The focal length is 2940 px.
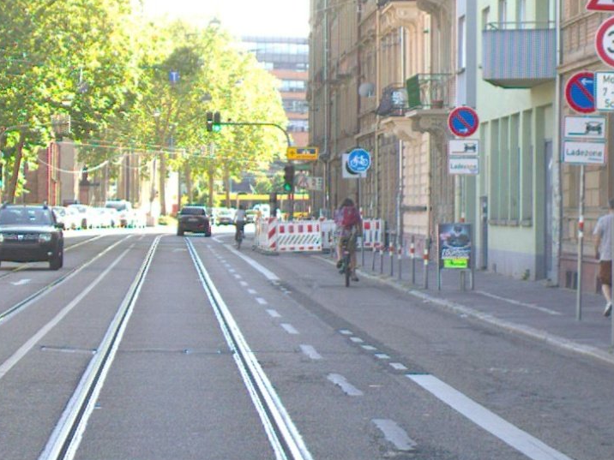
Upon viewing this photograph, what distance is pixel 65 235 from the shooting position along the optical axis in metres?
71.2

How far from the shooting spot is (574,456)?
1874 centimetres

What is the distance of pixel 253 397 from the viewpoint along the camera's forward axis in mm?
23700

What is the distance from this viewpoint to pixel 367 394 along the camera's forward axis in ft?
80.2

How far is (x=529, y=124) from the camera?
66710mm

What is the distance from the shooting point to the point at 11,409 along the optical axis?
21.6m

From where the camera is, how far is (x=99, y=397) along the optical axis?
23473 mm
